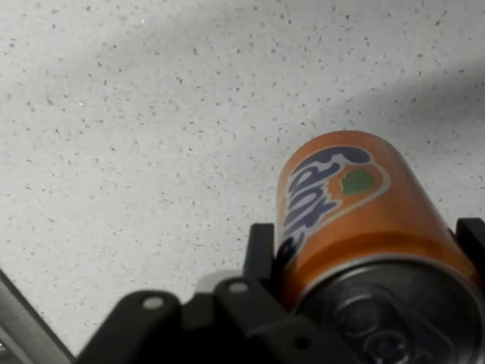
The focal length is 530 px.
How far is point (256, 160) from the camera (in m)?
0.351
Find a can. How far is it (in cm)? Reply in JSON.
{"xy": [378, 277], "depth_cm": 13.0}
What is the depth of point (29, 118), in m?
0.331
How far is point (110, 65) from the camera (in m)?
0.313
